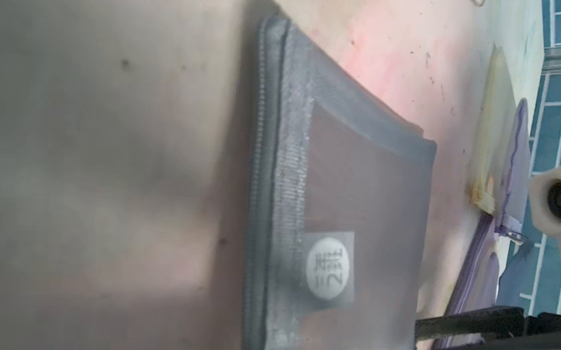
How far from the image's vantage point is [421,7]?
0.149 metres

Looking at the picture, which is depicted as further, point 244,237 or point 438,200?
point 438,200

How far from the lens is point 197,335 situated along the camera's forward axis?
80mm

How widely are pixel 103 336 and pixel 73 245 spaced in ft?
0.057

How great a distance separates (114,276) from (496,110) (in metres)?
0.297

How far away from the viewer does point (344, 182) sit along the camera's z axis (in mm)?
105

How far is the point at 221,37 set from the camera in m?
0.078

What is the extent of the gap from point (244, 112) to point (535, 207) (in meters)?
0.139

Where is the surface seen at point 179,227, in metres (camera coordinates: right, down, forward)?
(-0.021, 0.011, 0.075)

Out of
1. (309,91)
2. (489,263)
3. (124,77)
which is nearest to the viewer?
(124,77)

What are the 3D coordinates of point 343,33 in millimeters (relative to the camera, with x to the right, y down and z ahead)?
(21, -41, 109)

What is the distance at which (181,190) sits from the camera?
74mm

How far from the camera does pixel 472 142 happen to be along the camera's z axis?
0.803ft

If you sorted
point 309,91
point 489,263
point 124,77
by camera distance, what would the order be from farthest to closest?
1. point 489,263
2. point 309,91
3. point 124,77

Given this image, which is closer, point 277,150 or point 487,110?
point 277,150

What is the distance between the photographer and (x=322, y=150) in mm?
95

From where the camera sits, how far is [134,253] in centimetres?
6.9

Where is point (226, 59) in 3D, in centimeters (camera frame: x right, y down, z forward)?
(-1.1, -2.3, 7.9)

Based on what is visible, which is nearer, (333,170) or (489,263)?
(333,170)

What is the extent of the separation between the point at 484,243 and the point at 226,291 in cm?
27.6

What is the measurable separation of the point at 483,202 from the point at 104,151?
27.2 centimetres

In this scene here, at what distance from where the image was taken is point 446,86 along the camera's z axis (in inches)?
7.29

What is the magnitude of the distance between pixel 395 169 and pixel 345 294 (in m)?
0.054
